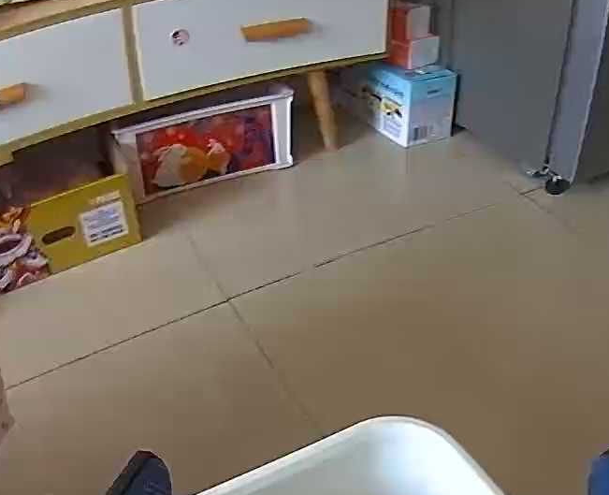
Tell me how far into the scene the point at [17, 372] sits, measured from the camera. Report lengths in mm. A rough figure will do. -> Maybe 726 mm.
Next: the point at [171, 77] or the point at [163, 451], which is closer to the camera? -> Should be the point at [163, 451].
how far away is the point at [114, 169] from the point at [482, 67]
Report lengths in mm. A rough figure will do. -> Around 738 mm, point to point.
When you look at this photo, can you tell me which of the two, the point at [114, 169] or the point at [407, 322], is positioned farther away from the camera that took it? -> The point at [114, 169] sits farther back.
